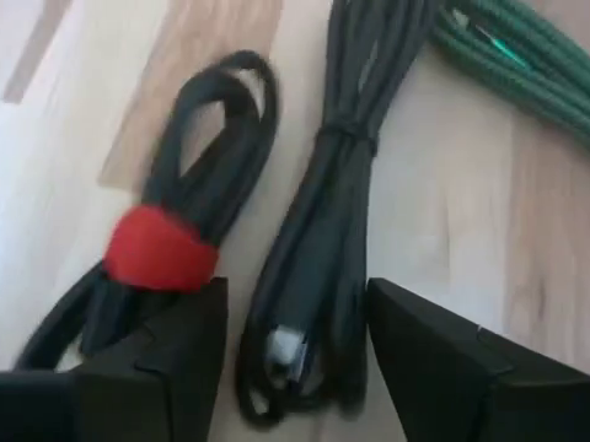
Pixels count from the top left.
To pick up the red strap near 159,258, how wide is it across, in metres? 0.02 metres
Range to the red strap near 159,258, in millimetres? 92 millimetres
